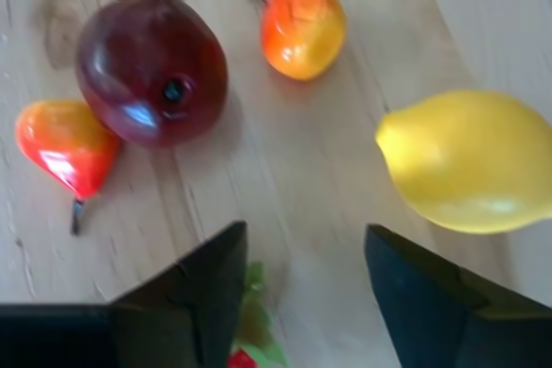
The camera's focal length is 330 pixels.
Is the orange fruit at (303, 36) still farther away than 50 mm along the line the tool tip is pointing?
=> No.
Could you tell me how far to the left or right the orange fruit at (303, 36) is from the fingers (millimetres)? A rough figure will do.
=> left by 1
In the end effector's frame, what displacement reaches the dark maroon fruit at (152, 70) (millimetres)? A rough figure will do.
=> left by 46, then up by 54, then forward by 3
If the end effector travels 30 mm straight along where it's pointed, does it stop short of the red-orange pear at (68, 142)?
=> No.
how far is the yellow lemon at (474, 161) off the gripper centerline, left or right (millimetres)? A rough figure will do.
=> right by 46
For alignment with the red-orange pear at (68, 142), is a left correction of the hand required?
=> Yes.
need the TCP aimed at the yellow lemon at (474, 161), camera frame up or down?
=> up
